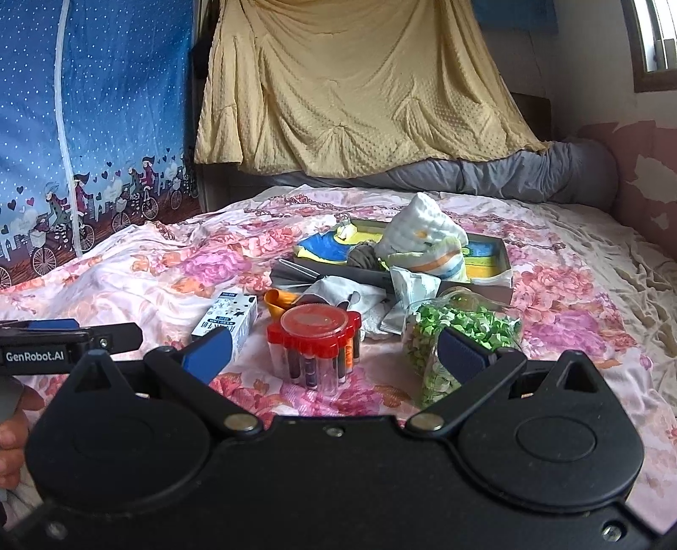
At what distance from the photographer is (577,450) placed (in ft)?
0.138

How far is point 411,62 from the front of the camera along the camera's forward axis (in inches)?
53.75

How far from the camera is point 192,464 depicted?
0.145 ft

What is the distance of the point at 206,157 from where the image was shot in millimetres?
1186

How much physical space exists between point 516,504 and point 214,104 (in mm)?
1415

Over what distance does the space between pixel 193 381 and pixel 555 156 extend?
4.842ft

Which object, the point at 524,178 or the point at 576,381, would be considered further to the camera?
the point at 524,178

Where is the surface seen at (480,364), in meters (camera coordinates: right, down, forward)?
(0.048, 0.030, 0.100)

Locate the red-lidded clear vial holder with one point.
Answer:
[314, 338]

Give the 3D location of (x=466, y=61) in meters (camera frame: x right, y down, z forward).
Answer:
(0.650, -1.121, 1.280)

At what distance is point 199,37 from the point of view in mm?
994

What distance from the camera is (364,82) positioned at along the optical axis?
4.569 feet

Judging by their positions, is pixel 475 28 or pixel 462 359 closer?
pixel 462 359

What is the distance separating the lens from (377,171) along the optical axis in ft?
4.210

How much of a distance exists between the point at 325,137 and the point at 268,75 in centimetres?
40.1

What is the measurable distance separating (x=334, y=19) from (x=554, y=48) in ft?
4.696

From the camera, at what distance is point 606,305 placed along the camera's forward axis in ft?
1.085

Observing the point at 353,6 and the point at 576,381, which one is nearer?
the point at 576,381
